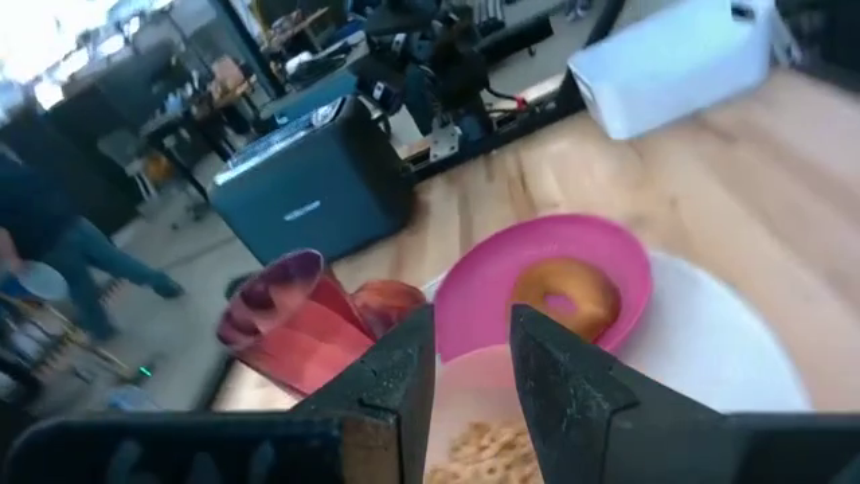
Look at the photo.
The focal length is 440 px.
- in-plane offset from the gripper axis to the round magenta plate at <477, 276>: Right: 3.4 cm, down: 12.6 cm.
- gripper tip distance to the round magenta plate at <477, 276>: 33.8 cm.
